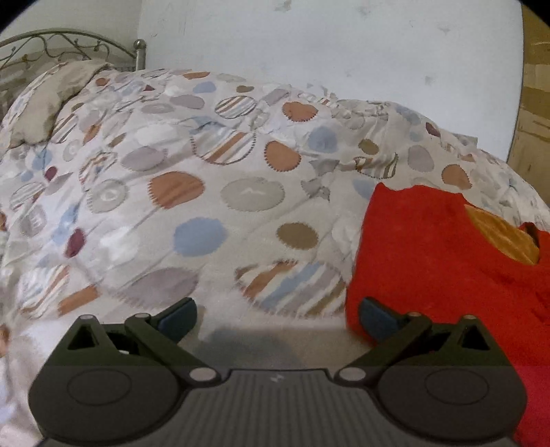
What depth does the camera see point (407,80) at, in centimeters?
97.0 cm
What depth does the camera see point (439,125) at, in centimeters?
103.4 cm
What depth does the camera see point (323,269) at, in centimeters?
19.8 cm
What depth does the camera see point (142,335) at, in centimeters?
7.7 cm
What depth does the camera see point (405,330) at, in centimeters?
8.0 cm
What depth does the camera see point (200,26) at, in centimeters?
102.3 cm
